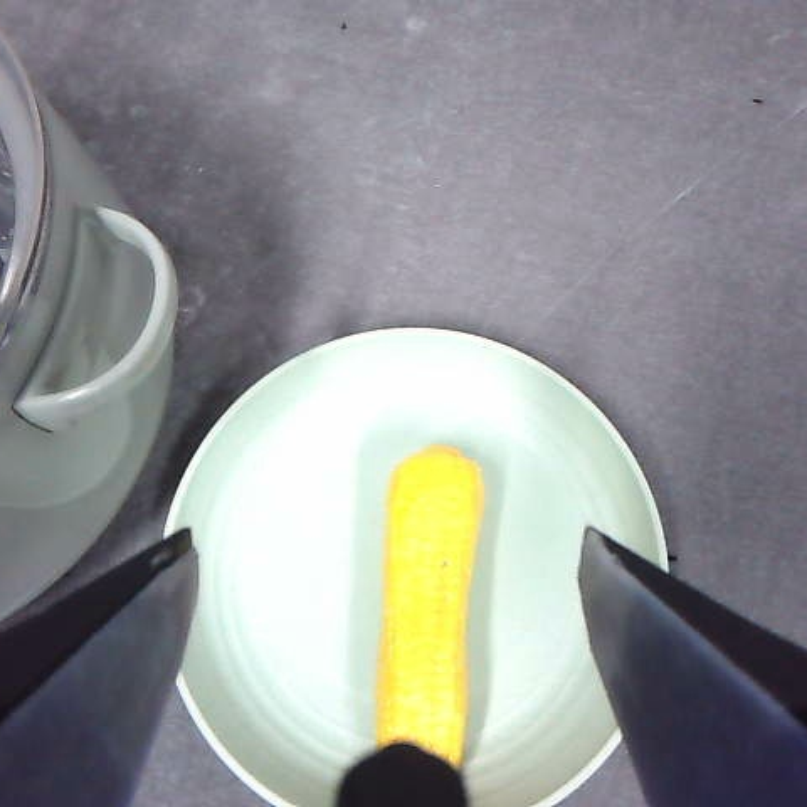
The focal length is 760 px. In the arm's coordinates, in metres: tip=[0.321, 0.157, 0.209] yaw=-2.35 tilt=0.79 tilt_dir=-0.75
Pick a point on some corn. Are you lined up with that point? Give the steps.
Corn: pixel (427, 589)
Where the gripper would land if lowered straight down: (398, 647)
Gap right in the picture ≈ 0.011 m
Gap up in the picture ≈ 0.020 m
Picture right, in the arm's axes = (cos(yaw), sin(yaw)) = (cos(-2.35), sin(-2.35)) = (-0.703, -0.711)
Picture up, in the arm's axes = (-sin(yaw), cos(yaw)) = (0.711, -0.703)
Move = gap right × picture right + gap up × picture up = 0.011 × (-0.703, -0.711) + 0.020 × (0.711, -0.703) = (0.006, -0.022) m
Target = tip + move = (0.321, 0.157) + (0.006, -0.022) = (0.327, 0.135) m
Distance to move = √(0.006² + (-0.022)²) = 0.023 m
Lined up (within 0.02 m)? 0.023 ≥ 0.02, so no
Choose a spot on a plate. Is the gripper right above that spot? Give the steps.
Plate: pixel (278, 540)
Where the gripper would land if lowered straight down: (398, 647)
Gap right in the picture ≈ -0.052 m
Gap up in the picture ≈ 0.047 m
Picture right, in the arm's axes = (cos(yaw), sin(yaw)) = (cos(-2.35), sin(-2.35)) = (-0.703, -0.711)
Picture up, in the arm's axes = (-sin(yaw), cos(yaw)) = (0.711, -0.703)
Move = gap right × picture right + gap up × picture up = -0.052 × (-0.703, -0.711) + 0.047 × (0.711, -0.703) = (0.070, 0.004) m
Target = tip + move = (0.321, 0.157) + (0.070, 0.004) = (0.391, 0.161) m
Distance to move = √(0.070² + 0.004²) = 0.070 m
Lined up (within 0.02 m)? 0.070 ≥ 0.02, so no
